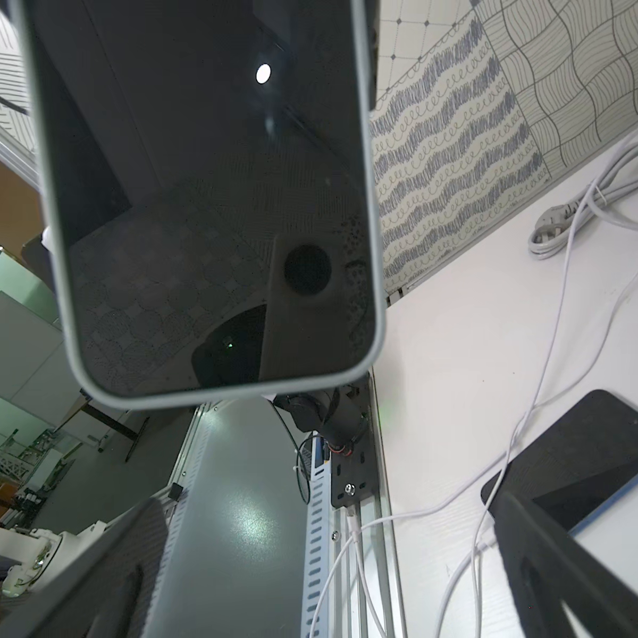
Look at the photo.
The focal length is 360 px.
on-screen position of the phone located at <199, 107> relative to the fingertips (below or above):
above
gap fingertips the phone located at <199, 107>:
0.098 m
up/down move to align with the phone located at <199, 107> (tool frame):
up by 0.090 m
